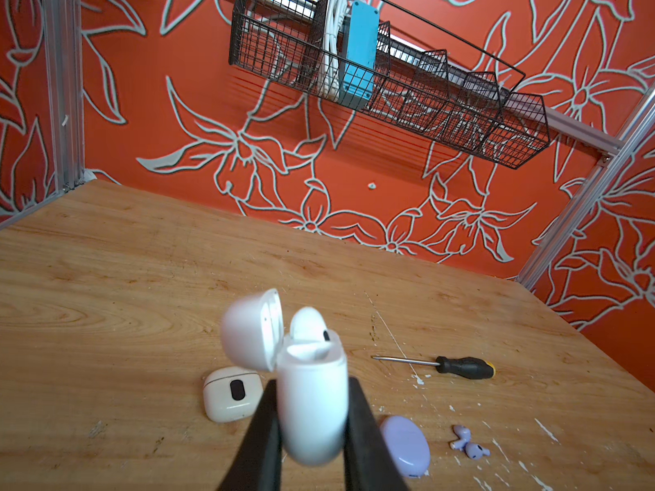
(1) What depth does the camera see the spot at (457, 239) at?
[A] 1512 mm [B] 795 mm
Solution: B
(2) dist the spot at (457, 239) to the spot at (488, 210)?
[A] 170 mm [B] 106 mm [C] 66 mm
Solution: B
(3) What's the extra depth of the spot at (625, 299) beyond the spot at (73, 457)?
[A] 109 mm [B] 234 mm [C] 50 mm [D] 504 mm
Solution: D
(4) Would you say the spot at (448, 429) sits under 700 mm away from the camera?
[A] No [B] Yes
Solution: B
